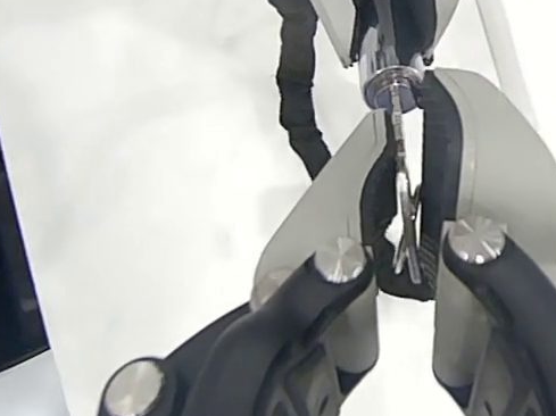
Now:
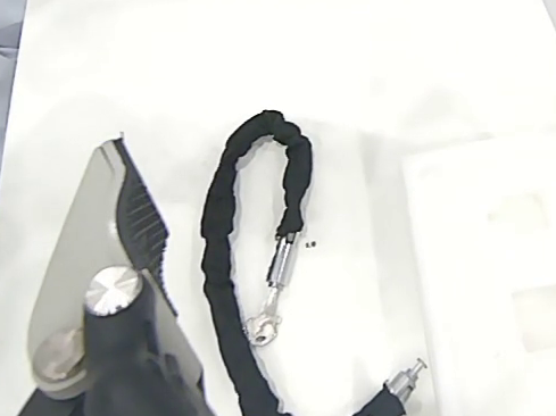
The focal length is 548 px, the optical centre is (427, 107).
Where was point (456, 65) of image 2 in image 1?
out of view
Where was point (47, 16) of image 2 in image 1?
out of view
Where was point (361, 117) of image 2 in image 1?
out of view
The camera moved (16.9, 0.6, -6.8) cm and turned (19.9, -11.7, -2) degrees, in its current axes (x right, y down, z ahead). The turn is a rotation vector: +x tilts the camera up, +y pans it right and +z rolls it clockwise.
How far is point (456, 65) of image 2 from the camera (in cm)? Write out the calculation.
Same point in image 1: out of view, so can't triangulate
Depth by eye ~ 60.0 cm
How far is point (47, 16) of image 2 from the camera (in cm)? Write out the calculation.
Same point in image 1: out of view, so can't triangulate
Depth by eye ~ 61.1 cm
